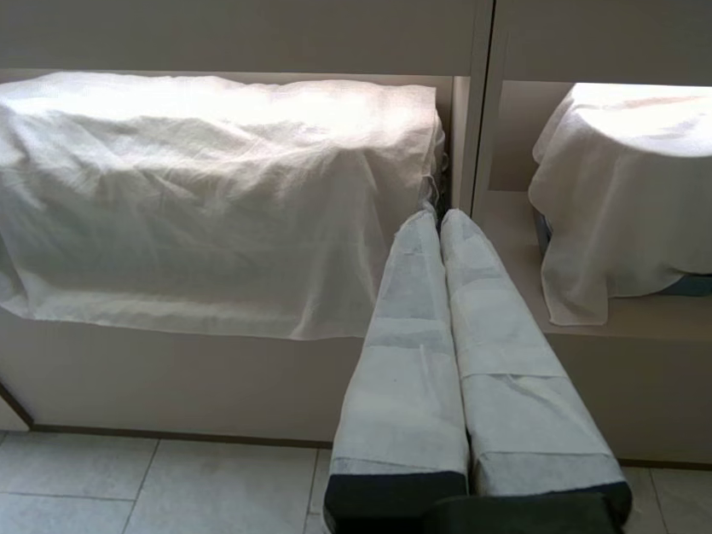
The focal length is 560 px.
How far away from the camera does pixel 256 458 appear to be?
1.127 metres

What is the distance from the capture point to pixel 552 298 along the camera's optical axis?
84.0cm

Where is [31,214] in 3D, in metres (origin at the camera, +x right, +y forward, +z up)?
(-0.495, 0.879, 0.080)

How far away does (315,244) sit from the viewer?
82.0cm

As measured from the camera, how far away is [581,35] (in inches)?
19.72

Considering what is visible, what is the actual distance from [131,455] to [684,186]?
110.5 centimetres

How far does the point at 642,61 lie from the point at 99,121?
76.3 cm

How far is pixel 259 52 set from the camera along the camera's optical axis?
55.0cm

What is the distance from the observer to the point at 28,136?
34.61 inches

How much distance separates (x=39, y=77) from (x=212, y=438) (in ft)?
2.402

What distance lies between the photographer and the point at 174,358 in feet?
3.129

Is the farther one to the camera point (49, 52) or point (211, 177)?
point (211, 177)

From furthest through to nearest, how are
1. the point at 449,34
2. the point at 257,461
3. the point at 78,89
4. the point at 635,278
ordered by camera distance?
1. the point at 257,461
2. the point at 78,89
3. the point at 635,278
4. the point at 449,34

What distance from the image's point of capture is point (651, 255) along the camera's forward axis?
0.777 m

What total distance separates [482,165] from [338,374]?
0.462 m

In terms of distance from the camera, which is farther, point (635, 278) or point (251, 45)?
point (635, 278)

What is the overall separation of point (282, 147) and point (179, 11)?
0.999 ft

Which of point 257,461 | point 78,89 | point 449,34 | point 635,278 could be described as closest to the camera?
point 449,34

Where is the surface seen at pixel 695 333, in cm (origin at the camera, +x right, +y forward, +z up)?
(50.5, 79.3, -9.9)

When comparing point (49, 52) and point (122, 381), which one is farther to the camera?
point (122, 381)

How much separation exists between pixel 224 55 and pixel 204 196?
0.987 feet

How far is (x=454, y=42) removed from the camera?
0.523 meters

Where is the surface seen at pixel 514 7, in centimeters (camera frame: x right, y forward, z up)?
(14.4, 49.2, 23.6)
